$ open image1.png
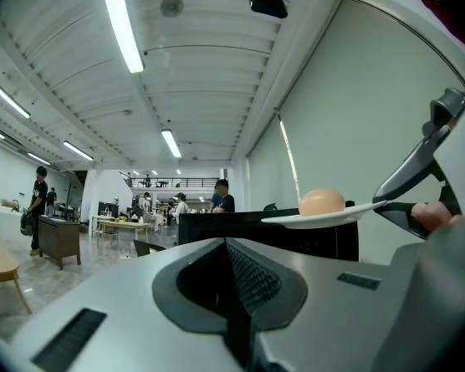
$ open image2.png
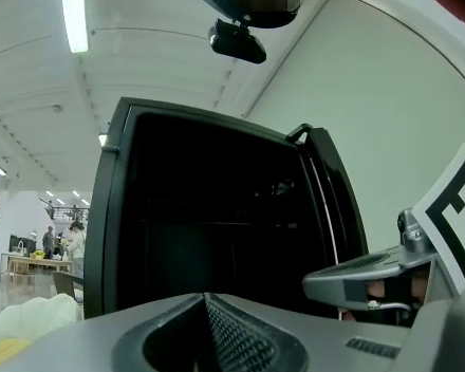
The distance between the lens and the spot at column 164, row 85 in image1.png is 5.1ft.
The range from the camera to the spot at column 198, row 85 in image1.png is 5.4ft.
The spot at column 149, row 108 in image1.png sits 6.2ft from the camera.
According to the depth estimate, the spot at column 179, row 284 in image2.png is 1.3ft from the camera.
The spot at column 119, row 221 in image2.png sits 0.5ft from the camera.
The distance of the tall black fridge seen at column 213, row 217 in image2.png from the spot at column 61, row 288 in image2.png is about 8.8ft.
